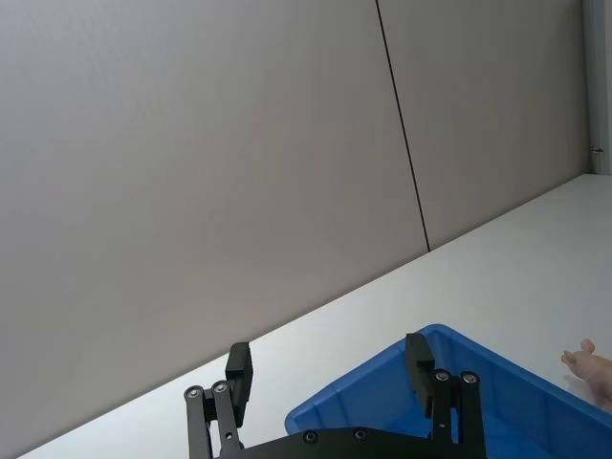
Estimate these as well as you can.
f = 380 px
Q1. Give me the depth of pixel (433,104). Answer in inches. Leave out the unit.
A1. 25.0

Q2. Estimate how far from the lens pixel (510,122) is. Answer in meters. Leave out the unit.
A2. 0.704

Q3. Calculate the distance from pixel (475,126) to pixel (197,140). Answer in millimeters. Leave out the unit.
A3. 487

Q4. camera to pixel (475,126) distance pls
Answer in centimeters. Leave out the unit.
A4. 67.7

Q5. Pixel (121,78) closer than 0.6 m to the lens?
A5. Yes.

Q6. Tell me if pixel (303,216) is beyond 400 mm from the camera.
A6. Yes.

